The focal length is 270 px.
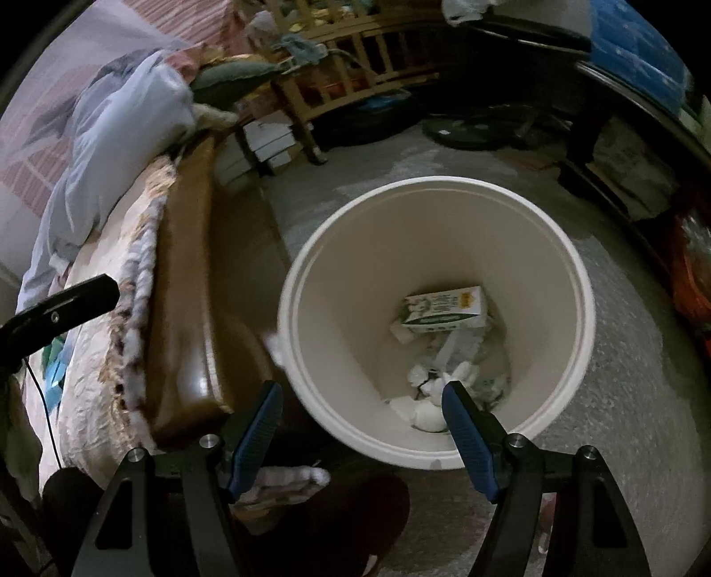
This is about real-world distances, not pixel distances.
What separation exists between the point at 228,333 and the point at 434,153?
0.954 meters

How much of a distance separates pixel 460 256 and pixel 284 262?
35.8cm

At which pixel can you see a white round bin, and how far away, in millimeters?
(438, 455), 151 millimeters

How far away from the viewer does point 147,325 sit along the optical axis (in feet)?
0.502

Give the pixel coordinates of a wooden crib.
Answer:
[355, 66]

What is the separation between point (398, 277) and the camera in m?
0.368

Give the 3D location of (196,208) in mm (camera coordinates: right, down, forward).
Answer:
(-157, -103, 219)

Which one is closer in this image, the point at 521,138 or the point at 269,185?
the point at 521,138

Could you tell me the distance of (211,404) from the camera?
0.386 ft

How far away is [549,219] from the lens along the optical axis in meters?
0.192

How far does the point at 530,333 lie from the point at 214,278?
0.326 meters

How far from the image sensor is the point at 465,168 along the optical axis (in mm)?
753

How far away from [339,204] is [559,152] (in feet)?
2.854

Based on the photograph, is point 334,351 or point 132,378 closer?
point 132,378

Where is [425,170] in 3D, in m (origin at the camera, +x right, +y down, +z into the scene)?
(0.223, -0.471, 0.791)

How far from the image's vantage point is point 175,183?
281 mm

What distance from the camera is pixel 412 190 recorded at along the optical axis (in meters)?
0.259

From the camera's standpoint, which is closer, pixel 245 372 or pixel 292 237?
pixel 245 372

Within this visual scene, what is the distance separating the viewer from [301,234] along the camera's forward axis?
801 millimetres
